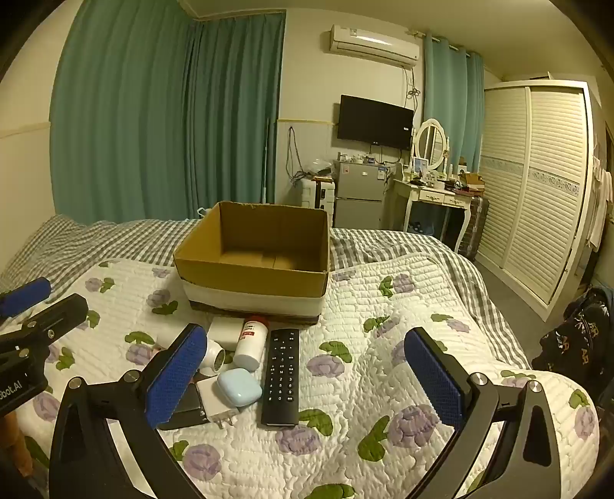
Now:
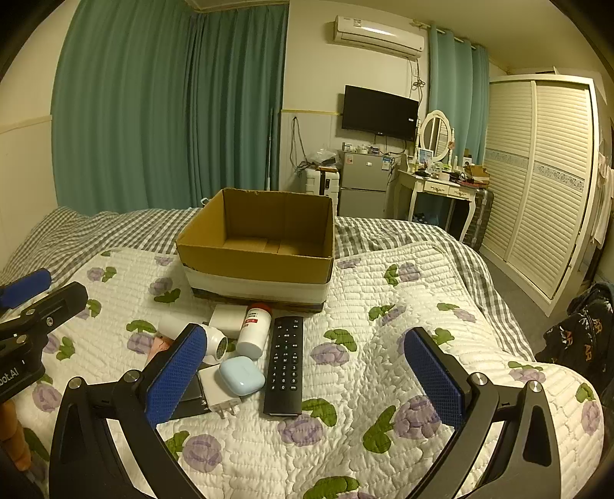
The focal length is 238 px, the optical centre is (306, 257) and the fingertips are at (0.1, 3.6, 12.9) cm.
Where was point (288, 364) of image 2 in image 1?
[284, 376]
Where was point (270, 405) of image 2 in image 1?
[267, 416]
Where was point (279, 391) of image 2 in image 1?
[276, 402]
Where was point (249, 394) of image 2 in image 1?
[247, 405]
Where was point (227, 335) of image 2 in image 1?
[224, 347]
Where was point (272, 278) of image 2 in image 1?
[268, 292]
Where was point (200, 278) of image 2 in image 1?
[197, 291]
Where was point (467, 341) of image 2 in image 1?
[460, 352]
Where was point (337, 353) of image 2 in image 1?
[333, 365]
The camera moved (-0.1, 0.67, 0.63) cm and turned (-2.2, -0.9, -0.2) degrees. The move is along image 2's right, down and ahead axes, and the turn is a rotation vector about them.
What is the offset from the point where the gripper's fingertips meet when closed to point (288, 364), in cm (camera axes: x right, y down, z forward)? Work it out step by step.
Match in image 1: (284, 376)
Lens distortion: small
Corrected for the turn = (284, 376) rotated by (2.2, 0.9, 0.2) degrees = (288, 365)
Shift in y = 365 - 364 = 1 px, too small to triangulate
Depth by eye ≈ 26.5 cm
Right of the camera ≈ -2.2 cm
Down from the camera ≈ 12.9 cm
Offset = (right, down, depth) - fingertips = (-2.2, 12.9, 26.5) - (0.1, 3.6, 12.9) = (-2.3, 9.3, 13.6) cm
Between the fingers? no
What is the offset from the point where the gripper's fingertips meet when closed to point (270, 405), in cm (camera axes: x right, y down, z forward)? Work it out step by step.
Match in image 1: (267, 416)
Lens distortion: too large to triangulate
Depth by eye ≈ 21.9 cm
Right of the camera ≈ -3.9 cm
Down from the camera ≈ 16.0 cm
Offset = (right, down, depth) - fingertips = (-3.9, 16.0, 21.9) - (0.1, 3.6, 12.9) = (-4.0, 12.4, 9.0) cm
Between the fingers? no
